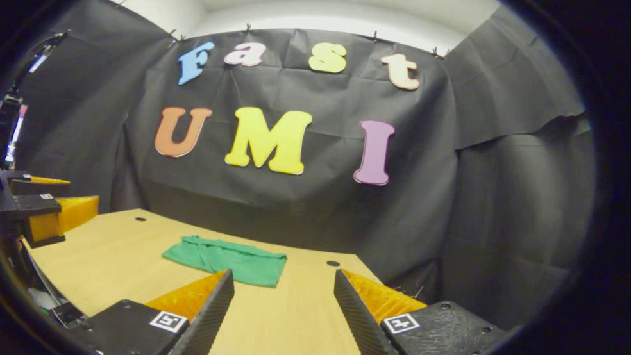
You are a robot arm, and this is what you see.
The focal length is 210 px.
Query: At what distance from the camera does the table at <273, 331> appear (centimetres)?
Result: 29.8cm
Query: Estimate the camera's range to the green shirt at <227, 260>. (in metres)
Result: 0.566m
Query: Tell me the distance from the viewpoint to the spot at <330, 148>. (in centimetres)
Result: 86.7cm
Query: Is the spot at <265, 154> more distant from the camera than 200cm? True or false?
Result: false
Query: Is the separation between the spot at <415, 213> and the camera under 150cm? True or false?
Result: true
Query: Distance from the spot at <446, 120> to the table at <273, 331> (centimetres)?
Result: 118.8cm
